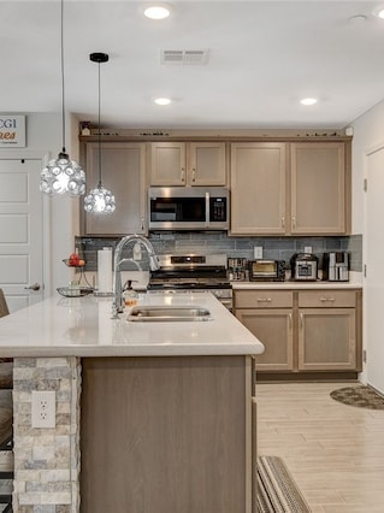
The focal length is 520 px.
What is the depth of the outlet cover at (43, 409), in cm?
174.4
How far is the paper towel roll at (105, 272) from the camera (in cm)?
361.1
